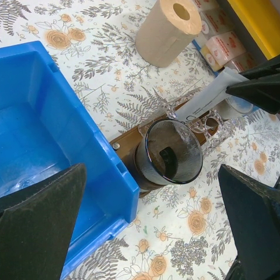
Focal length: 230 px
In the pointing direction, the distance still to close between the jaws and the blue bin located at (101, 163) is 7.0 centimeters.
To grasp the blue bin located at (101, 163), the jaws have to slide left.
